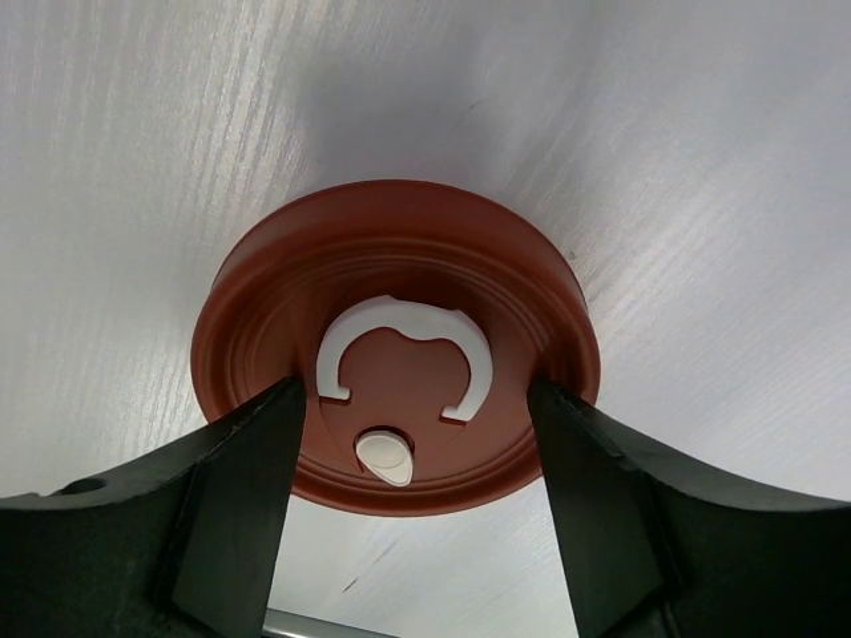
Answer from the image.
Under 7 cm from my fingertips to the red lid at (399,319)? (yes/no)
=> yes
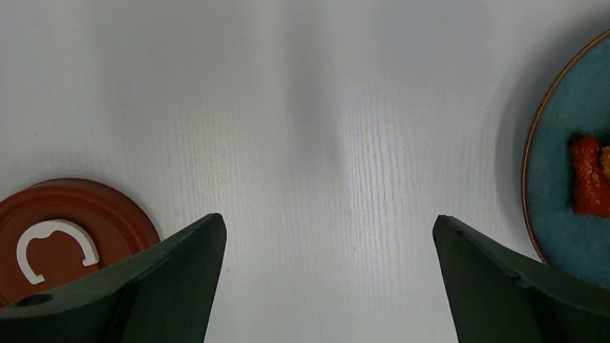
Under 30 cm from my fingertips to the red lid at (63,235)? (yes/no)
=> yes
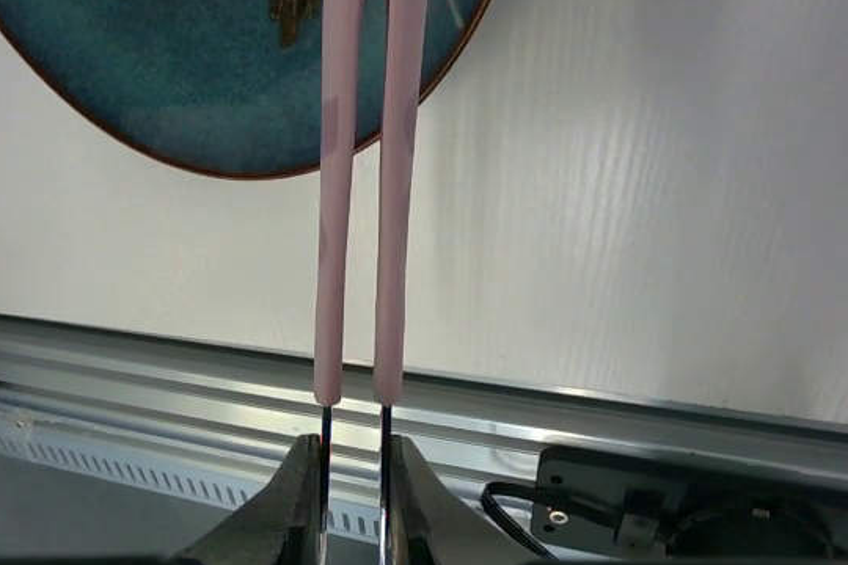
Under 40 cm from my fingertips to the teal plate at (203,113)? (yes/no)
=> yes
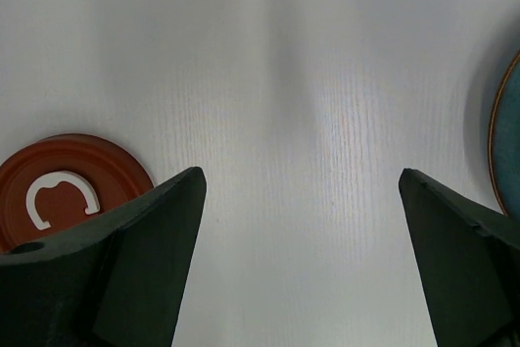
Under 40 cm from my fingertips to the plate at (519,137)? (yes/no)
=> yes
